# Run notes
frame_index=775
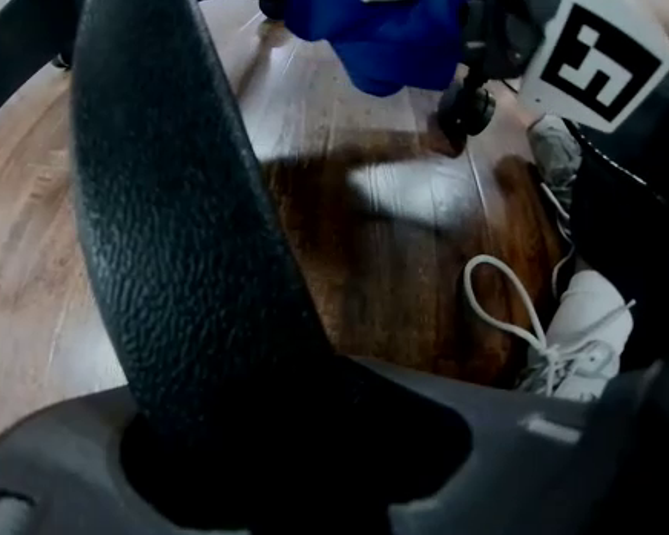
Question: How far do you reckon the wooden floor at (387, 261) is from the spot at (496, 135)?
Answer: 29.4 centimetres.

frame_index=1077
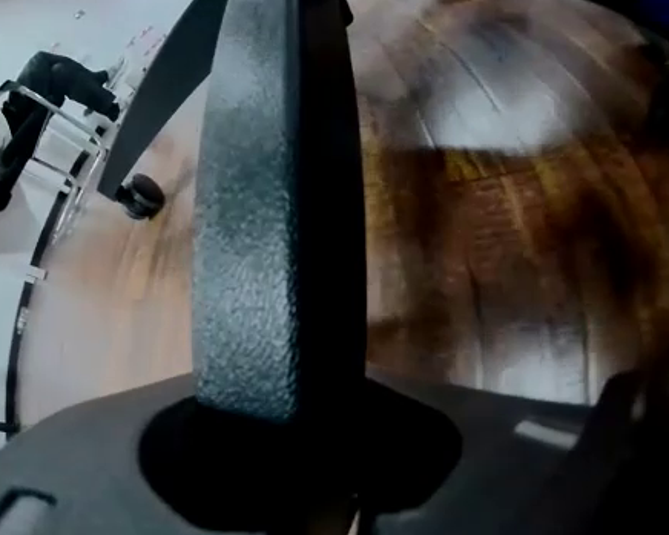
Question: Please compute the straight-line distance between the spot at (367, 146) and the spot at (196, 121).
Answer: 35.0 centimetres.

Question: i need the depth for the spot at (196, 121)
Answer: 32.5 centimetres.

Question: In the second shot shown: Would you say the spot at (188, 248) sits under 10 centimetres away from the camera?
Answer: No.

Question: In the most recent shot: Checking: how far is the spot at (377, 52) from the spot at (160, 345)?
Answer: 41.9 centimetres.

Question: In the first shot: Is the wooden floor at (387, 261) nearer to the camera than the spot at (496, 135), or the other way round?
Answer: The wooden floor at (387, 261).

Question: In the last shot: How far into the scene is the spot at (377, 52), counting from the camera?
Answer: 21.9 centimetres.

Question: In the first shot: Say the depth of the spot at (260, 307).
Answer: 7.8 centimetres.

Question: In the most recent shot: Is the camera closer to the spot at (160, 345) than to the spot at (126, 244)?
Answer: Yes.

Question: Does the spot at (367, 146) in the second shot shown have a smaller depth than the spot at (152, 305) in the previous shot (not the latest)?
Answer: No.

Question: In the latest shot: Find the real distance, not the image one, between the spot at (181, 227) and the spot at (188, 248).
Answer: 3.9 centimetres.

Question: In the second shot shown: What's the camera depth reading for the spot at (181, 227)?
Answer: 23.5 centimetres.

